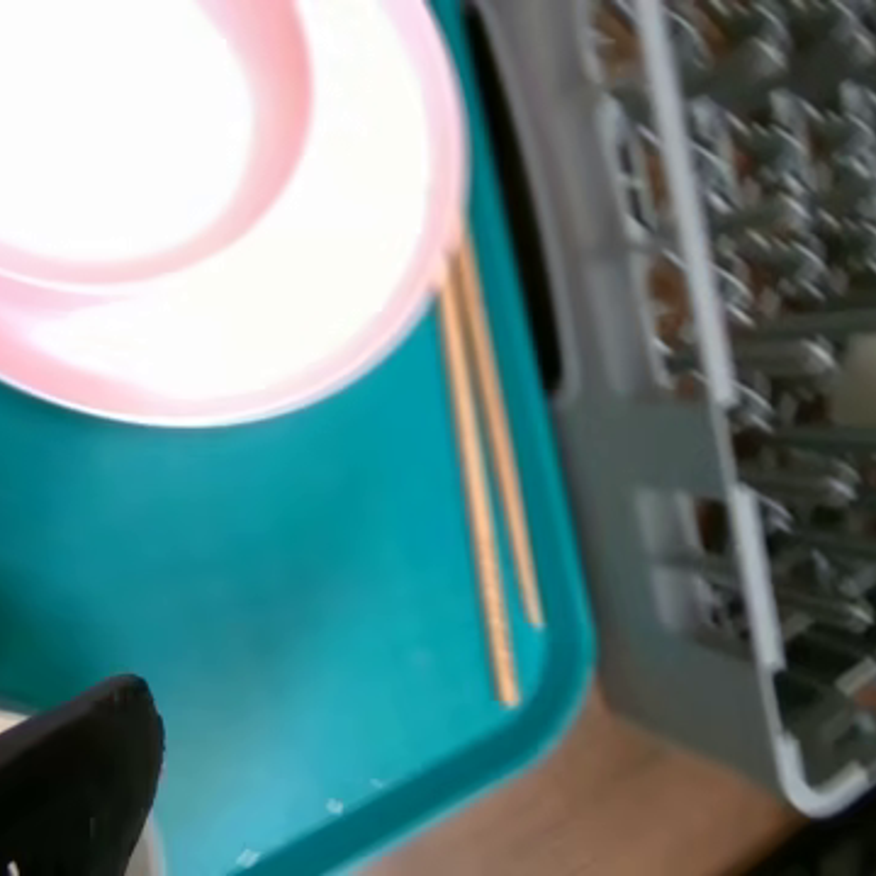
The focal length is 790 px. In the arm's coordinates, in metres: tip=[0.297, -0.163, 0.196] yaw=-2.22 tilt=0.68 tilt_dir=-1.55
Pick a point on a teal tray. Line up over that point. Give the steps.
Teal tray: pixel (20, 548)
Where the gripper would land: (215, 508)
Error right in the image ~ -0.058 m
Error up in the image ~ -0.009 m
Image right, in the arm's axes = (cos(yaw), sin(yaw)) = (cos(-2.22), sin(-2.22)) = (-0.605, -0.797)
Image up, in the arm's axes = (-sin(yaw), cos(yaw)) = (0.797, -0.605)
Move = error right * image right + error up * image up = -0.058 * (-0.605, -0.797) + (-0.009) * (0.797, -0.605) = (0.028, 0.052) m
New position = tip + move = (0.297, -0.163) + (0.028, 0.052) = (0.325, -0.111) m
Distance to move = sqrt(0.028**2 + 0.052**2) = 0.059 m
Lined up to begin with (within 0.02 m)? 0.059 >= 0.02, so no
